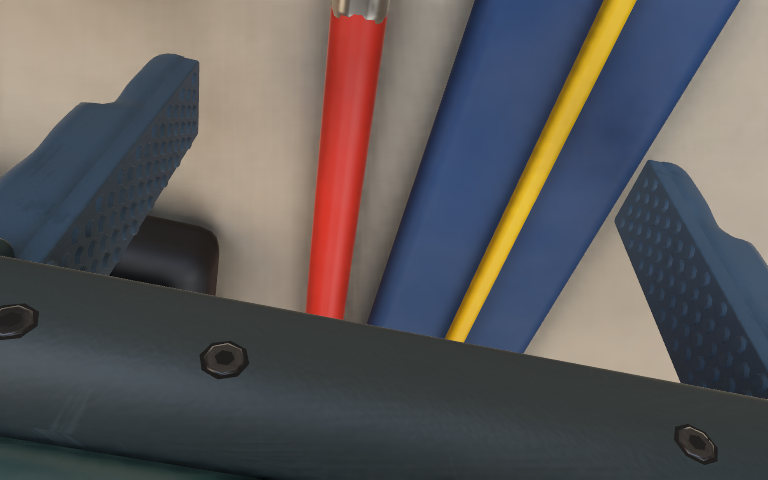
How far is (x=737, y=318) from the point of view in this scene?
106 mm

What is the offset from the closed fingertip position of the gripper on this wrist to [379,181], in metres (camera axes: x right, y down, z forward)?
(-0.011, 0.005, 0.038)

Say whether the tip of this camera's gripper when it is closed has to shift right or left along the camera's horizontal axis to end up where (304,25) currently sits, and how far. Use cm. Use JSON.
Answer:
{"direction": "left", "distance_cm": 3.0}

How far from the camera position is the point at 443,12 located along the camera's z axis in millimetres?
154

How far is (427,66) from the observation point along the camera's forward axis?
0.164 metres

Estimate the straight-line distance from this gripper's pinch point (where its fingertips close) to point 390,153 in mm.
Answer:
32

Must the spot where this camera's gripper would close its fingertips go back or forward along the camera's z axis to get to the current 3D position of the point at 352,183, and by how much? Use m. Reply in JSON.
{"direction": "forward", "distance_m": 0.022}

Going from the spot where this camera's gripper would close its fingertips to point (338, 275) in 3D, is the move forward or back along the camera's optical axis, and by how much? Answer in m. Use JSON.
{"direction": "forward", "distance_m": 0.046}

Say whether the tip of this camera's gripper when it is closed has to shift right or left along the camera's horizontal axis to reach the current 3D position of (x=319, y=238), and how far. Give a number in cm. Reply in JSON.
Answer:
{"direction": "left", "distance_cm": 2.9}

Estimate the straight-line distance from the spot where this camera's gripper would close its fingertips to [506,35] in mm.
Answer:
33

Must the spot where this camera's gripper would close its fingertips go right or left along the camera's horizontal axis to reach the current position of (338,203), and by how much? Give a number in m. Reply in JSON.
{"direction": "left", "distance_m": 0.023}

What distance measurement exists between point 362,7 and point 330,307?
102 millimetres

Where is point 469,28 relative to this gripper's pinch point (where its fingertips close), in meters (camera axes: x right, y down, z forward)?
(0.012, -0.028, -0.002)

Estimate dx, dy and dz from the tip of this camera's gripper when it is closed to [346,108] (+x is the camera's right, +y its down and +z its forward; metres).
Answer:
(-0.019, -0.011, 0.007)

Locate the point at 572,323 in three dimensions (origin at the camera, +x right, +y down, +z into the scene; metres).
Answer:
(0.071, 0.031, 0.225)

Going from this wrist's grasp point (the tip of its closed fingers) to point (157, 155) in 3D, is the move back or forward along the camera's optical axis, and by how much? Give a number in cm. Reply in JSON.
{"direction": "back", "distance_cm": 3.0}

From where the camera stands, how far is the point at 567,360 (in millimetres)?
239

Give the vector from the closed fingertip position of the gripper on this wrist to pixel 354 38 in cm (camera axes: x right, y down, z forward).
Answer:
(-1.6, -2.5, -0.5)
